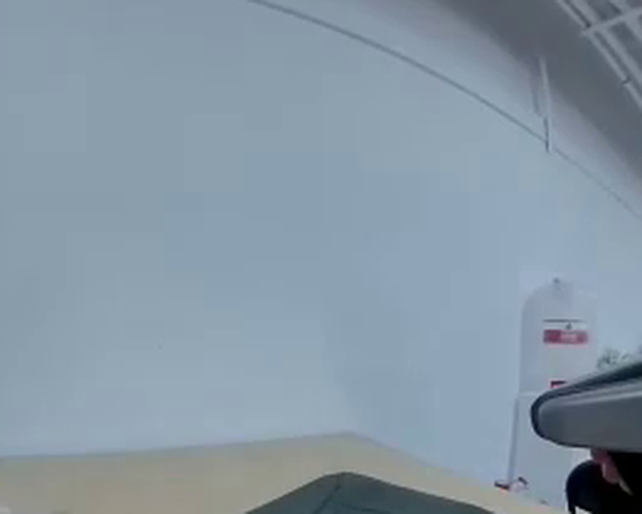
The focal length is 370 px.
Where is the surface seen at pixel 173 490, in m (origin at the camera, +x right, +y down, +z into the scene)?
(-0.255, 0.374, 0.510)

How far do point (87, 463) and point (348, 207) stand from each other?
3.084 feet

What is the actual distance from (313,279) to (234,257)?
22.2 cm

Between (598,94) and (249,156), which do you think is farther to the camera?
(598,94)

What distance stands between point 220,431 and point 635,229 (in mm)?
2899

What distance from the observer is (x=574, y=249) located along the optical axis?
1725mm

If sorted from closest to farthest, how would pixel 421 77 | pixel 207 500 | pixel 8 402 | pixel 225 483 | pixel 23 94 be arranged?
pixel 207 500
pixel 225 483
pixel 8 402
pixel 23 94
pixel 421 77

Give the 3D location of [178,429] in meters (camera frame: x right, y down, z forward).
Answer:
(-0.352, 0.397, 0.795)

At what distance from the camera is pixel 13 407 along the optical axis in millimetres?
645

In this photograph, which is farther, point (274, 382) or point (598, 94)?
point (598, 94)

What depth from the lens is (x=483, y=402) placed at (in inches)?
49.42

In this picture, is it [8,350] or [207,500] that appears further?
[8,350]

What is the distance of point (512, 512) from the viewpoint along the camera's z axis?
1.412 feet

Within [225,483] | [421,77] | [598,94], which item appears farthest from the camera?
[598,94]

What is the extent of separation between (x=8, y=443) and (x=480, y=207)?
163.6 cm

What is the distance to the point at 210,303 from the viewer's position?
89.5cm

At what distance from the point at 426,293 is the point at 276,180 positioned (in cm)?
58.7

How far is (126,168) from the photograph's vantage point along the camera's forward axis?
0.873 meters

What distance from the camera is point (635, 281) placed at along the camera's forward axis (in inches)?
83.65

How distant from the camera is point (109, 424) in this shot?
73.1 centimetres

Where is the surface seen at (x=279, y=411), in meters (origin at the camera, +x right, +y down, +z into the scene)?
(-0.113, 0.400, 0.912)

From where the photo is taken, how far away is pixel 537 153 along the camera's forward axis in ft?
5.537

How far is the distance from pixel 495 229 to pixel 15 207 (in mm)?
1522
